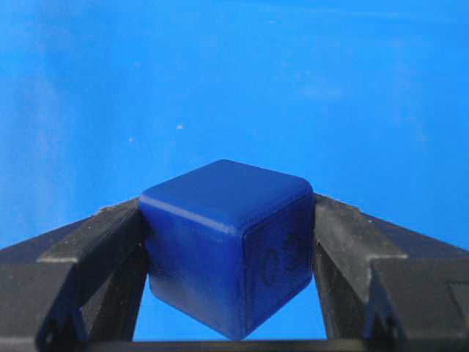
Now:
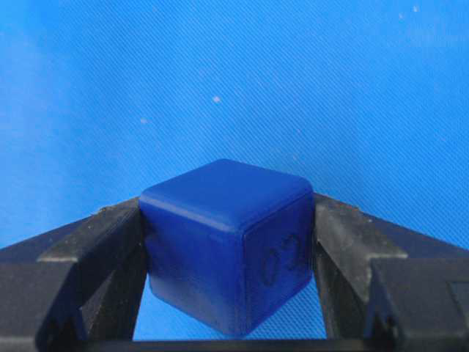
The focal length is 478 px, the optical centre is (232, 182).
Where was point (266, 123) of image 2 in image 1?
[219, 144]
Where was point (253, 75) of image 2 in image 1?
[211, 113]
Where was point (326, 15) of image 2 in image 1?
[258, 77]
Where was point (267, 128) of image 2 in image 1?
[220, 148]
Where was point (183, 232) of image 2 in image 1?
moved
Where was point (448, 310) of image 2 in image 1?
on the gripper
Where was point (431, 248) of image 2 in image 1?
on the gripper
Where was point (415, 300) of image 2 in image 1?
on the gripper
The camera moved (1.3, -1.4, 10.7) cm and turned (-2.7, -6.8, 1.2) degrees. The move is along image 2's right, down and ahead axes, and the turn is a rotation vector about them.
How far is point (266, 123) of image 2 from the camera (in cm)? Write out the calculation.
Same point in image 1: (219, 144)
Lens distortion: small
Corrected for the turn = (219, 144) rotated by (2.7, 6.8, -1.2) degrees = (275, 121)
Parallax in x = 275 - 266 = 9 px, too small to triangulate
Depth by eye ≈ 19.8 cm
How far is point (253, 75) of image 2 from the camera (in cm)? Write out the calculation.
Same point in image 1: (211, 113)
Lens distortion: small
Corrected for the turn = (211, 113) rotated by (2.7, 6.8, -1.2) degrees = (266, 90)
Parallax in y = 90 - 75 = 15 px
Pixels from centre = 90 - 182 = -92 px
Depth = (focal length · move down - pixels from centre · move ahead) / parallax = (478 · (-1.4) - (-92) · 10.7) / 15 = (-669.2 - (-984.4)) / 15 = 315.2 / 15 = 21.0 cm
